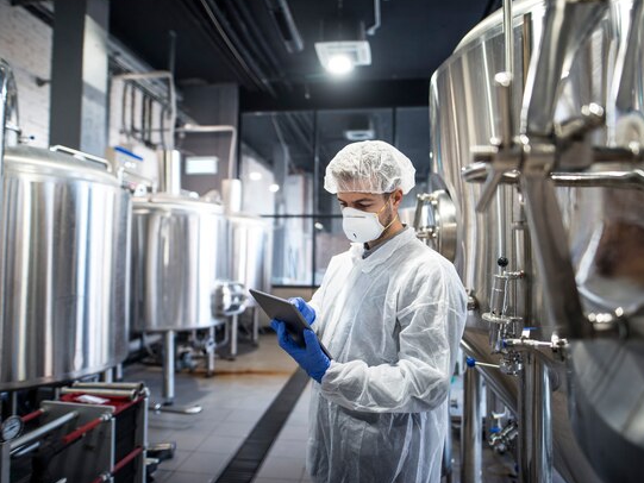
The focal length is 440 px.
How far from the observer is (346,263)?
1.35 meters

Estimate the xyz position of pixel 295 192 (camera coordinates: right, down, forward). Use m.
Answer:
(-0.51, -0.96, 8.56)

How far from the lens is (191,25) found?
433 centimetres

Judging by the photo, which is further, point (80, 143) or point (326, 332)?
point (80, 143)

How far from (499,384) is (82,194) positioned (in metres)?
1.77

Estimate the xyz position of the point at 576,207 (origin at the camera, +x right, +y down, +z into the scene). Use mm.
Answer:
(477, -64, 826)

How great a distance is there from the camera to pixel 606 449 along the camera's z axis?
59 centimetres

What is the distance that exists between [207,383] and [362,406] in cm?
306

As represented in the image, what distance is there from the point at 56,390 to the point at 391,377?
1857 millimetres

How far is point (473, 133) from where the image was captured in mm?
1238

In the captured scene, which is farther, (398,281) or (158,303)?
(158,303)

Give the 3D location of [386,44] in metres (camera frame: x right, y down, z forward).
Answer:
(0.70, -2.13, 4.77)

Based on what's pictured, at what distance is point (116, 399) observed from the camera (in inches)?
71.6

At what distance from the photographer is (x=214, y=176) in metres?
5.80

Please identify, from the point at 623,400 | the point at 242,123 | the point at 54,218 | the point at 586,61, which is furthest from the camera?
the point at 242,123

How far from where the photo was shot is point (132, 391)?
1818 millimetres

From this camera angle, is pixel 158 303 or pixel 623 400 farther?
pixel 158 303

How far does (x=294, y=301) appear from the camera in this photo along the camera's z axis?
4.36 ft

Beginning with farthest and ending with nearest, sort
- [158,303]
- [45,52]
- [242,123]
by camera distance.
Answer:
[242,123] > [45,52] > [158,303]

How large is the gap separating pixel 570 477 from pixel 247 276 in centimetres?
414

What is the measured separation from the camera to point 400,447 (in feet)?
3.48

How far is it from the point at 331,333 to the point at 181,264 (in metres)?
2.22

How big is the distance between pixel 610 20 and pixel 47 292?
2.02 metres
